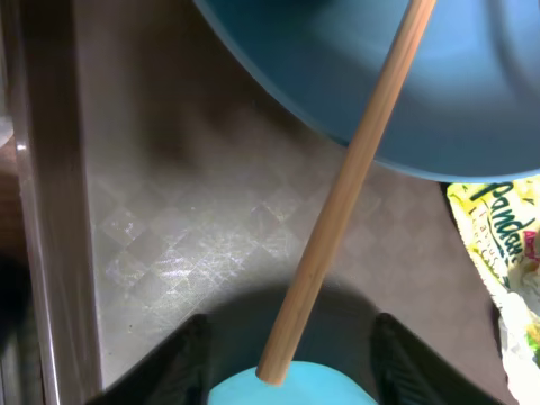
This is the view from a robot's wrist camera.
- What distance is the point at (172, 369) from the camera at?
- 6.6 cm
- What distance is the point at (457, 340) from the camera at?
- 18.3 cm
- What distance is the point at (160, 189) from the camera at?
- 14.0 cm
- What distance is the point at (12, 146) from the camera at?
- 12.8 cm
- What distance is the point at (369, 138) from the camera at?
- 10.0 cm
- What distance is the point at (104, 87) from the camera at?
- 12.8 cm
